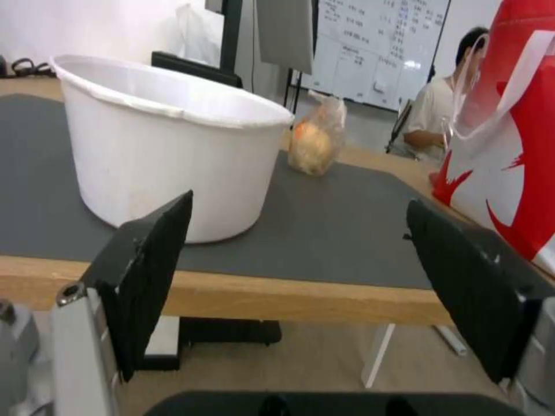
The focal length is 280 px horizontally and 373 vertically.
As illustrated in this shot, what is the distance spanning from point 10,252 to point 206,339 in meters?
1.115

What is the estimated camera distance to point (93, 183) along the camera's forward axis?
23.3 cm

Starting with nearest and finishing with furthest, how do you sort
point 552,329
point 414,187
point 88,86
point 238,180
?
point 552,329 → point 88,86 → point 238,180 → point 414,187

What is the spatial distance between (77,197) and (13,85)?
0.418m

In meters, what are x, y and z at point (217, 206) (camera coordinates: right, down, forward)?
(-0.052, -0.002, 0.245)

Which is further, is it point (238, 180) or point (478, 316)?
point (238, 180)

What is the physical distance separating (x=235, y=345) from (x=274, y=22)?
4.908 ft

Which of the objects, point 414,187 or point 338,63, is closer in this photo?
point 414,187

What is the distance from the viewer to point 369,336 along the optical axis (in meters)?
1.501

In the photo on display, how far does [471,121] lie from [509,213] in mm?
134

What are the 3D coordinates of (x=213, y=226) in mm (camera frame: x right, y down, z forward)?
(-58, 11, 253)

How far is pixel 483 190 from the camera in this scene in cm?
49.2

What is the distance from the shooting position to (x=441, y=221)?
0.107m

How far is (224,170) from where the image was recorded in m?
0.231

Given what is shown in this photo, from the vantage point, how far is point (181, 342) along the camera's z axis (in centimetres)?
116.3

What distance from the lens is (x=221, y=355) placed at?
1.204 metres

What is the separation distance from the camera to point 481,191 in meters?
0.496

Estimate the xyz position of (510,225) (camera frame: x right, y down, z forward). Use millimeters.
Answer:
(376, 19, 448)

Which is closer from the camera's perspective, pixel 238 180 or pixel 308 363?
pixel 238 180

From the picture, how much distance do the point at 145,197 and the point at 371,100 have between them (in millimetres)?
3194

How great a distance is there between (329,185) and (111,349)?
0.432 metres

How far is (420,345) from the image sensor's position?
4.958ft

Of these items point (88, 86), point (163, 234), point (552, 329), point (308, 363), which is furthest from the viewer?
point (308, 363)
